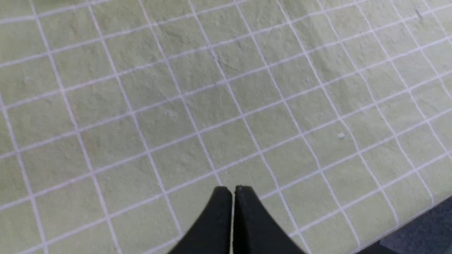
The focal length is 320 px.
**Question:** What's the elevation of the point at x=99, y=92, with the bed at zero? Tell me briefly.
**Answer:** It's 0.0 inches up.

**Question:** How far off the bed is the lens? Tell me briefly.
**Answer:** The camera is at 11.3 inches.

